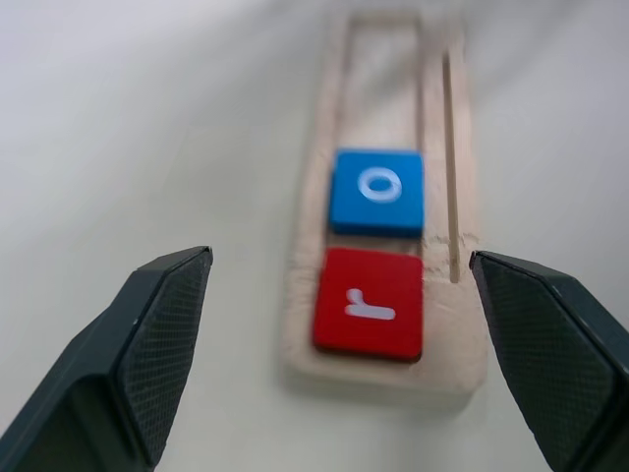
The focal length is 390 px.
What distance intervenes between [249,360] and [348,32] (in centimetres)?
15.1

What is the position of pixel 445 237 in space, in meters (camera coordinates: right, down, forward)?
(0.042, 0.000, 0.125)

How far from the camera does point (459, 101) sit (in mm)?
149

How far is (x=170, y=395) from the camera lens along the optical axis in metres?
0.074

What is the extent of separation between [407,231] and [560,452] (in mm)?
72

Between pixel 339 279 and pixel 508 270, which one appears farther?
pixel 339 279

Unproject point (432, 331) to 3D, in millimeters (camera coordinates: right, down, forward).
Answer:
(35, 28, 113)

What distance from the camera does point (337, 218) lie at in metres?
0.128

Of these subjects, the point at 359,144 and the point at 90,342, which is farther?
the point at 359,144

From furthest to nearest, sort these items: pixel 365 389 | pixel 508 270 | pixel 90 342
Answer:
pixel 365 389
pixel 508 270
pixel 90 342

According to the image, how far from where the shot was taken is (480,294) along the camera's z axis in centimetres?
11.2

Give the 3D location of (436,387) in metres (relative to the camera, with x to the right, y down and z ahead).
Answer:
(0.035, 0.042, 0.109)

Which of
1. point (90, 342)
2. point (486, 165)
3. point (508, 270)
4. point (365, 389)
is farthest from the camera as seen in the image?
point (486, 165)

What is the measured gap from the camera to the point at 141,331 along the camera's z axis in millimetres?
63

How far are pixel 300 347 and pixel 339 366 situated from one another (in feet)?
0.043

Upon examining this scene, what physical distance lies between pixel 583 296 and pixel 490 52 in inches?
5.35

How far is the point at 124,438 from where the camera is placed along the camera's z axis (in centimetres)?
6.1

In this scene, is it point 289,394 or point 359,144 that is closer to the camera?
point 289,394

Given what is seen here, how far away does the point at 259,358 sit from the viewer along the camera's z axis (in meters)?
0.120

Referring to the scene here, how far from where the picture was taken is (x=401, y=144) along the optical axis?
148 millimetres

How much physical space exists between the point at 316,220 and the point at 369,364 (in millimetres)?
50

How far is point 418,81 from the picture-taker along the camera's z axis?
0.524 ft

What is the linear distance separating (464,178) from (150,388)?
0.378ft
